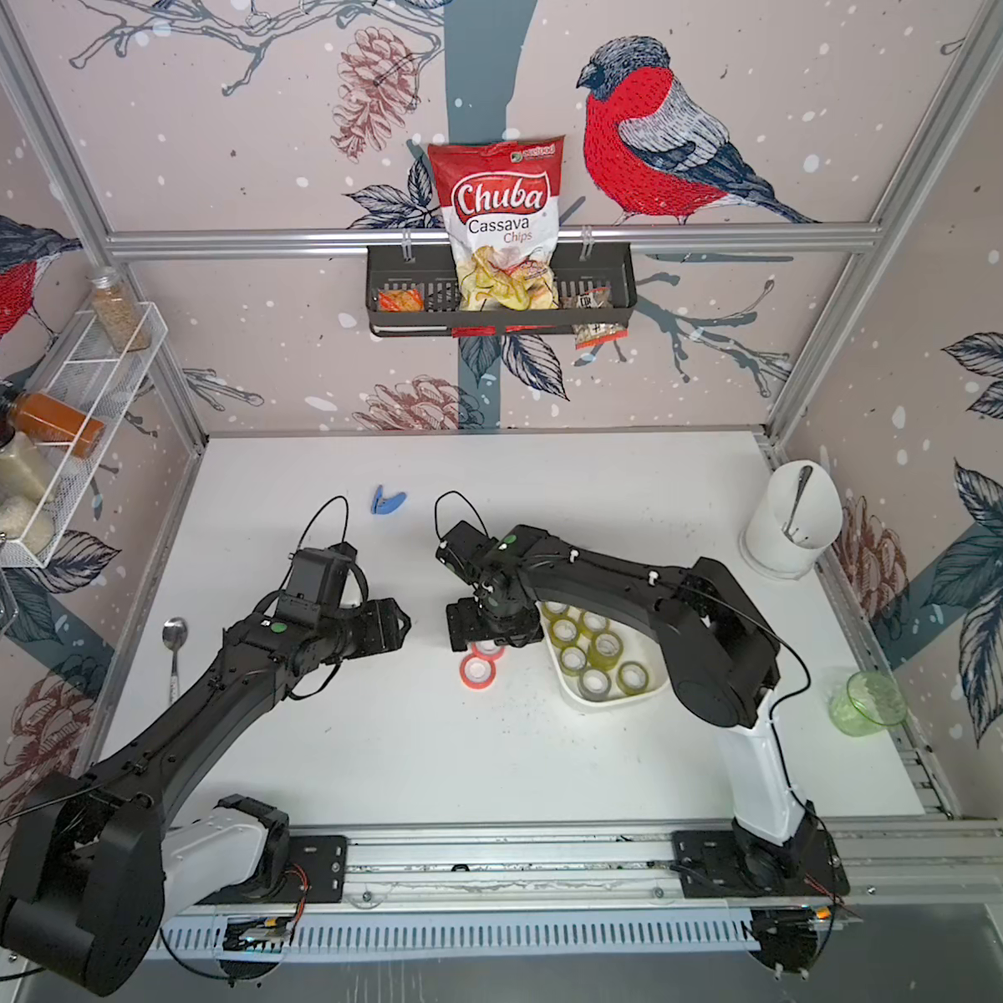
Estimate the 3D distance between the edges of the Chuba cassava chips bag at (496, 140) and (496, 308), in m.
0.217
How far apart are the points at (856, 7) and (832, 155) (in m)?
0.181
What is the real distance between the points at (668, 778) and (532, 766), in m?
0.187
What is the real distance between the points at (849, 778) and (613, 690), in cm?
32.0
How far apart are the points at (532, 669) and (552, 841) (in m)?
0.223
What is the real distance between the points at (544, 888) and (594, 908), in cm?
6.2
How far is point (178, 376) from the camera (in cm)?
115.9
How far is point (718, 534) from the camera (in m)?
1.074
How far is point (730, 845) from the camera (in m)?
0.753
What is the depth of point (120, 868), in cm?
39.7
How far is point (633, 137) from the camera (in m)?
0.866
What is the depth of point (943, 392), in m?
0.828
